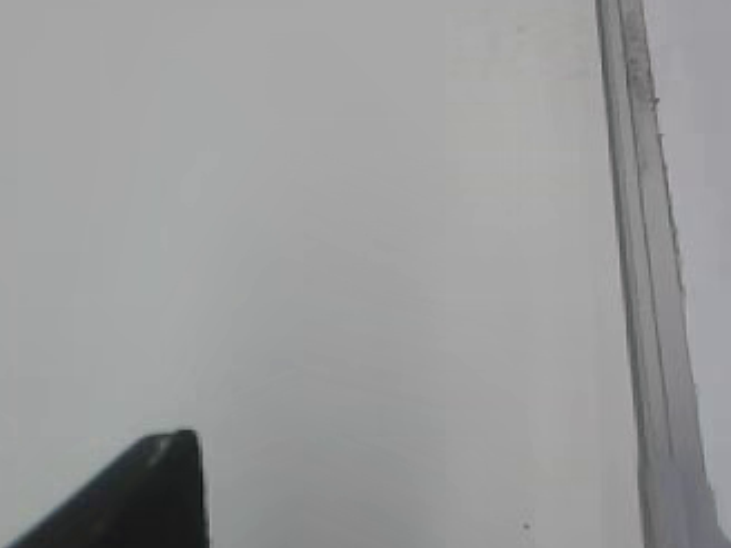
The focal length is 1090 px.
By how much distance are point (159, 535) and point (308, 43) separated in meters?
0.428

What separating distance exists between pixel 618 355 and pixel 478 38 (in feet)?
0.586

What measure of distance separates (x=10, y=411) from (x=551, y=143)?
0.775ft

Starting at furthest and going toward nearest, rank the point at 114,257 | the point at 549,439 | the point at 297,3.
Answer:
the point at 297,3, the point at 114,257, the point at 549,439

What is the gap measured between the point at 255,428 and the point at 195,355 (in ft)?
0.135

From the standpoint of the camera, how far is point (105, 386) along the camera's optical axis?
41.4 cm

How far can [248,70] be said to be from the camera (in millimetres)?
506

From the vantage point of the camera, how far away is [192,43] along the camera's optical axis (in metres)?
0.521

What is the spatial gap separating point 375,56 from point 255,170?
0.083 metres

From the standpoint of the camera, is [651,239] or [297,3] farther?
[297,3]

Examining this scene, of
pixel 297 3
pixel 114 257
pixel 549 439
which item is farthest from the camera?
pixel 297 3

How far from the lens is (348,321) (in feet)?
1.372

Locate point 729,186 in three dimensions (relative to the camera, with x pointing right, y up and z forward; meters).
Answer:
(0.146, 0.035, 0.430)

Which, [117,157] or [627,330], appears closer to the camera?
[627,330]

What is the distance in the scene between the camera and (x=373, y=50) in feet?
1.656

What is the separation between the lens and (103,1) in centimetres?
54.7

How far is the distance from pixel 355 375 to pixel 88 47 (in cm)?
22.8

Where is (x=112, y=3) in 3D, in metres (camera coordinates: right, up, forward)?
(-0.124, 0.133, 0.545)

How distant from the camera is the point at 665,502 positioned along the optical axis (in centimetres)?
35.7

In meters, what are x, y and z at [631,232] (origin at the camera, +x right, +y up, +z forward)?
(0.104, 0.016, 0.423)

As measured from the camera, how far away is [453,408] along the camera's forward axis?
39.1cm

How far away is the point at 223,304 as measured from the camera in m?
0.430

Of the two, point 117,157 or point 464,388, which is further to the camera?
point 117,157
